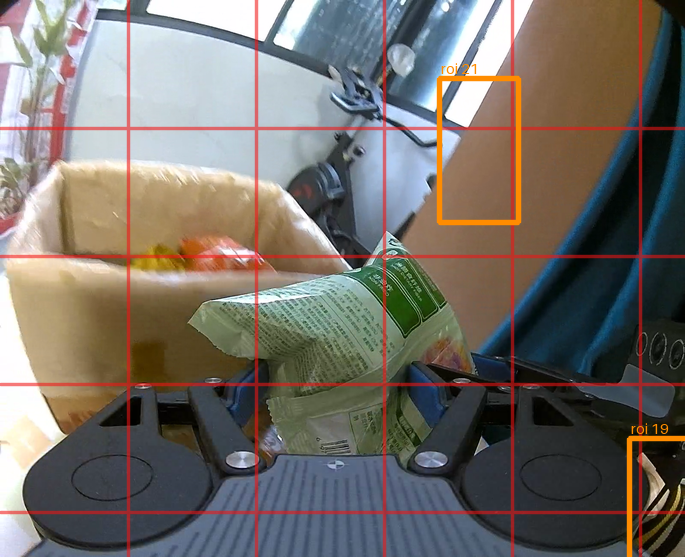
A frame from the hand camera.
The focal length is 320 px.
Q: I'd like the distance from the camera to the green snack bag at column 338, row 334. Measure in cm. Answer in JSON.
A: {"value_cm": 11.6}
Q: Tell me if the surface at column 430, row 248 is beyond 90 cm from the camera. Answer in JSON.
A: {"value": false}
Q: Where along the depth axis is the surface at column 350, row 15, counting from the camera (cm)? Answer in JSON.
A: {"value_cm": 134.1}
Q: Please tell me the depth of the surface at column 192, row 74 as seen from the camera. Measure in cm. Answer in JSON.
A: {"value_cm": 110.8}
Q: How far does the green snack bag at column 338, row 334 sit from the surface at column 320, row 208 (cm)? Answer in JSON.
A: {"value_cm": 134.9}
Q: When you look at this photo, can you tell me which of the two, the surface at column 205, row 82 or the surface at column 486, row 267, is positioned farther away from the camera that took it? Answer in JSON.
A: {"value": "surface at column 205, row 82"}
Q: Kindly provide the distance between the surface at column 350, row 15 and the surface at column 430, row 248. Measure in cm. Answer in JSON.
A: {"value_cm": 166.3}
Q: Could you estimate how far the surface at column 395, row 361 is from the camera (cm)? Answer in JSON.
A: {"value_cm": 12.3}
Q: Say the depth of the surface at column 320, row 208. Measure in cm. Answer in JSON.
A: {"value_cm": 140.8}
